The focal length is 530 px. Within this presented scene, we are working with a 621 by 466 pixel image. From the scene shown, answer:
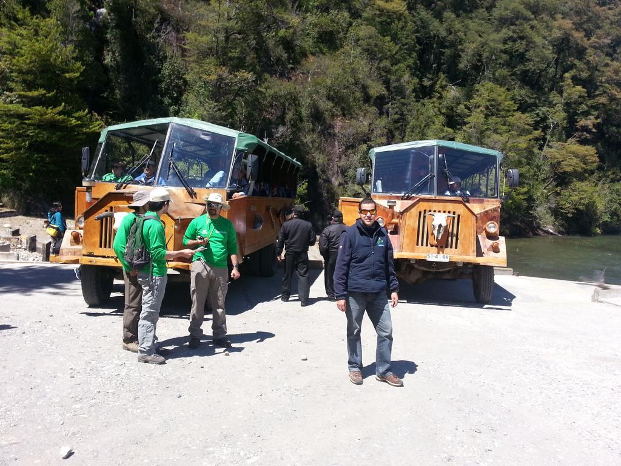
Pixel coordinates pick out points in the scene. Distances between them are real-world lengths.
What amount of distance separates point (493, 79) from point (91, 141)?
3225 centimetres

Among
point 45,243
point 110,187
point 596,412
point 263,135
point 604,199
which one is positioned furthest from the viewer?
point 604,199

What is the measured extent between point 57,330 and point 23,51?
732 inches

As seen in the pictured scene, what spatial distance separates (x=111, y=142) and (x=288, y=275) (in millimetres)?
3819

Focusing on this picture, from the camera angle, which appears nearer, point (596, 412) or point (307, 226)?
point (596, 412)

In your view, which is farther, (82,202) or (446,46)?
(446,46)

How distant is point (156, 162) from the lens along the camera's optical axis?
837cm

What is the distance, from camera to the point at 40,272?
36.2 ft

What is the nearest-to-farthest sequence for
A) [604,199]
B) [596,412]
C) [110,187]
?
[596,412] → [110,187] → [604,199]

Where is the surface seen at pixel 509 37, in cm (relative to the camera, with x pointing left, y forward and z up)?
(-1697, 4534, 1666)

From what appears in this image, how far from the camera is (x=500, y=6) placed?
4841cm

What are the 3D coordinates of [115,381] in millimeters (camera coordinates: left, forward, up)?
(1845, 5035, -1409)

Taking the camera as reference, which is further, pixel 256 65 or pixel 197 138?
pixel 256 65

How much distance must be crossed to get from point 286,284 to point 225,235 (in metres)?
3.43

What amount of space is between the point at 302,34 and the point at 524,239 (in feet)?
62.1

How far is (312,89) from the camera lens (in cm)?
2789

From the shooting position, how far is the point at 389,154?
35.0 feet

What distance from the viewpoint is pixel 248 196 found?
9055 mm

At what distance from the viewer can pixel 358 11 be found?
3884 cm

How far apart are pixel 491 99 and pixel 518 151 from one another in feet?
17.6

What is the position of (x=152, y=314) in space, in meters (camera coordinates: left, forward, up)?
(1.64, 5.53, -0.84)

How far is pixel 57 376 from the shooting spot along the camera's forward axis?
16.6ft

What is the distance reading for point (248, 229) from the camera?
920 centimetres
